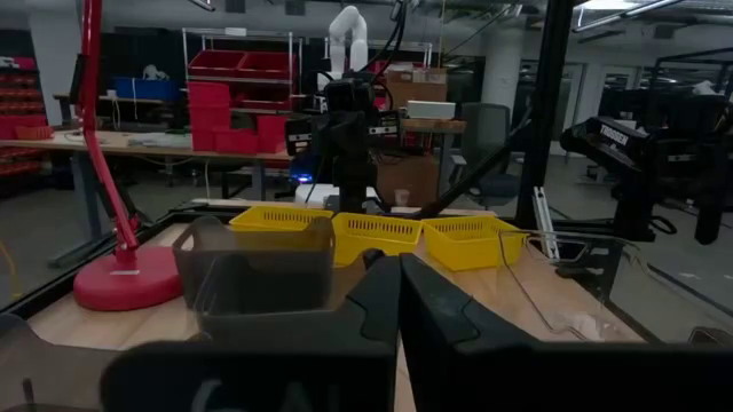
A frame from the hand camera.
Question: What distance separates the point at (416, 49) from the camera? Answer in feet. Answer in JSON.
Answer: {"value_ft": 13.7}

Question: How far away from the viewer does the point at (154, 171) sit? Answer in feet. Answer in JSON.
Answer: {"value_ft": 12.8}

Question: between the point at (504, 185) and the point at (551, 246) which is further from camera
Answer in JSON.
Answer: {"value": "point at (504, 185)"}

Question: Which is the more faraway one, the point at (318, 123) or the point at (477, 135)? Answer in JSON.
Answer: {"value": "point at (477, 135)"}

Question: Give me the depth of the point at (482, 253). Answer in feet. Answer in JSON.
Answer: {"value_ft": 2.0}

Question: how far is the point at (477, 135) from the point at (154, 171) in real life
Answer in feet. Answer in JSON.
Answer: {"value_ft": 10.7}

